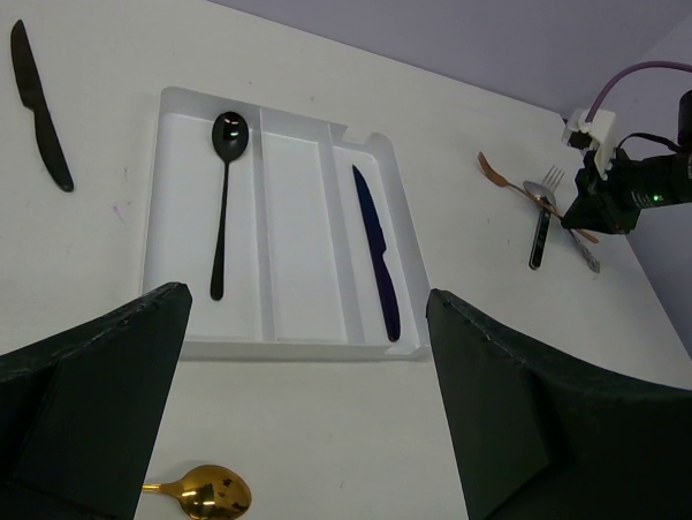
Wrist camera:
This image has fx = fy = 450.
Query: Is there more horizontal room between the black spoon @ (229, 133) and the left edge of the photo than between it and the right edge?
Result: No
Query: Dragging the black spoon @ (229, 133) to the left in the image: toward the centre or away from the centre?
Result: Away from the centre
